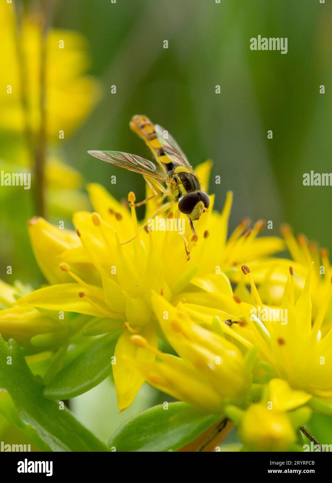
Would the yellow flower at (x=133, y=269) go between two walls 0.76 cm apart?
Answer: Nope
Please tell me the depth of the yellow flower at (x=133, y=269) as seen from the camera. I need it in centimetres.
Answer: 5.3 cm
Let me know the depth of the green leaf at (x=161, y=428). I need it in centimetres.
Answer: 5.0 cm
